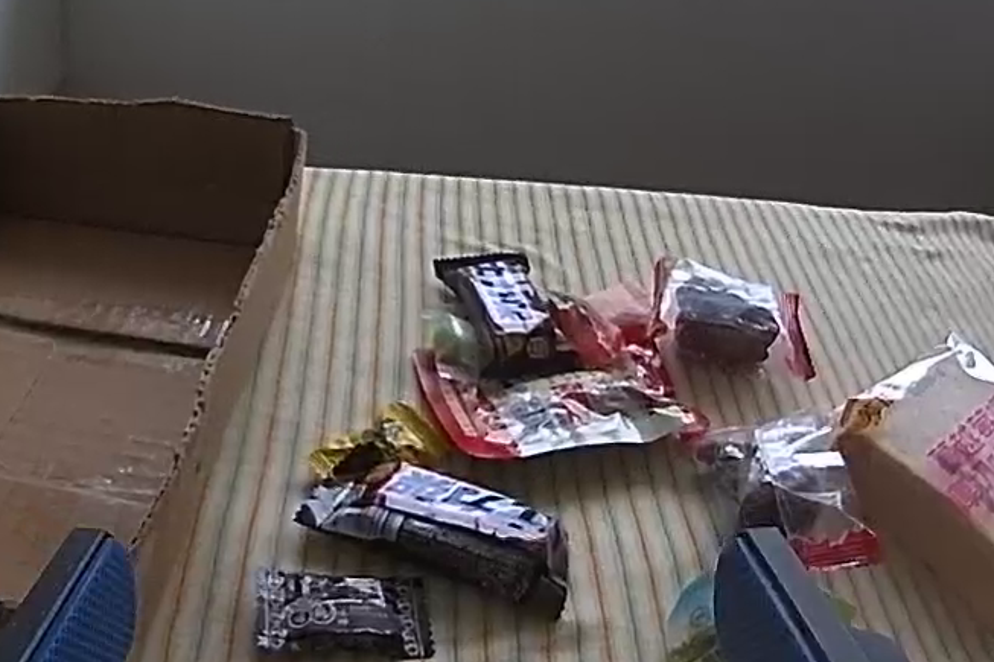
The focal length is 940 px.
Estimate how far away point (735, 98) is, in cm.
92.9
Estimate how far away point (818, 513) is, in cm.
28.0
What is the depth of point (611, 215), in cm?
48.1
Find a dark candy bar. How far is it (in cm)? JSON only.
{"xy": [455, 527], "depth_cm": 27.6}
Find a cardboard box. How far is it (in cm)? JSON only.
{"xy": [6, 347], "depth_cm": 34.3}
